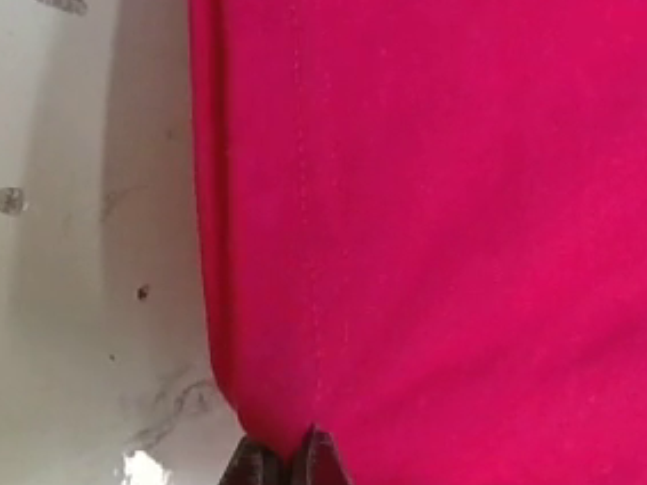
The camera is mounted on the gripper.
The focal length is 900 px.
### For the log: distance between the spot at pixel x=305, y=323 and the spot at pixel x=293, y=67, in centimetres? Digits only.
4.6

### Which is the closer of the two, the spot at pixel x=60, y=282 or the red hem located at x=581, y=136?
spot at pixel x=60, y=282

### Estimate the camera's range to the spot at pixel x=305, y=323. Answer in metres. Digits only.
0.165

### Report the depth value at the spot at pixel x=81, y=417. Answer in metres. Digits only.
0.153

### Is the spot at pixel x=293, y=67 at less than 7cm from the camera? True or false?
false

